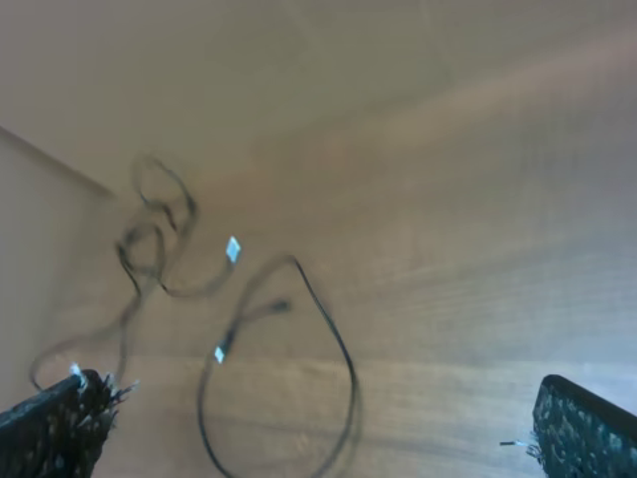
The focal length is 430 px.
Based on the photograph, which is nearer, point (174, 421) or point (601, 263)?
point (601, 263)

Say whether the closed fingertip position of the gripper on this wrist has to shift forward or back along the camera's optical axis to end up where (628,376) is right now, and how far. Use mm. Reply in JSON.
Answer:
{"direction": "forward", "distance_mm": 248}

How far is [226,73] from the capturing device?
634 millimetres

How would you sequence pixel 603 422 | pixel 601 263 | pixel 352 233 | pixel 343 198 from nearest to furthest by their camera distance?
pixel 603 422 < pixel 601 263 < pixel 352 233 < pixel 343 198

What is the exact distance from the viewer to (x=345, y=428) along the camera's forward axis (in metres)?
0.464

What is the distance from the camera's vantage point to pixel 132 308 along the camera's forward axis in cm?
80.8

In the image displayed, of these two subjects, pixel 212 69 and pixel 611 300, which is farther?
pixel 212 69

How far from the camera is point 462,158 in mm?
529

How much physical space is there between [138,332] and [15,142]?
1.745 feet

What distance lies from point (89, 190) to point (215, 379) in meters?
0.675

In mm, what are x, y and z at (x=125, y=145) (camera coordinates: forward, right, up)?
(846, -376, 183)

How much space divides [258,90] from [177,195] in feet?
1.131

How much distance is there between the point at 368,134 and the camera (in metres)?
0.649

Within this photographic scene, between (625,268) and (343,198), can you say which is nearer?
(625,268)

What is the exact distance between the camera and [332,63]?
0.588 m

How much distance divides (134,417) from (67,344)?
32.2 centimetres

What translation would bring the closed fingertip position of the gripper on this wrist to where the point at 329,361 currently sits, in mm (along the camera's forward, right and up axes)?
(418, 12, -111)

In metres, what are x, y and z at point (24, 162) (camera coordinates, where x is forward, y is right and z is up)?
(0.950, -0.643, 0.167)

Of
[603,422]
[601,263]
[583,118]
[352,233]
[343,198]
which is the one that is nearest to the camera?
[603,422]

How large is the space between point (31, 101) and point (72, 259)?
1.265 feet

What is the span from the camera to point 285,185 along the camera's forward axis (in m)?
0.708

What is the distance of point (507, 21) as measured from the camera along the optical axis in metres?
0.492

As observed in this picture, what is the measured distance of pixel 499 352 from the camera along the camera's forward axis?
1.337ft

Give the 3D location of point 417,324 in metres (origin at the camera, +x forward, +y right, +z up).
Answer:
(0.469, 0.109, -0.093)

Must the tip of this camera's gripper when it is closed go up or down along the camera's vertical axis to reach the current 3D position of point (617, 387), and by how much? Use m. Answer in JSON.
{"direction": "down", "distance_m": 0.087}

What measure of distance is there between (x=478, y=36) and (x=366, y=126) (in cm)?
20.0

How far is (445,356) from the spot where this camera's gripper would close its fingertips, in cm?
37.4
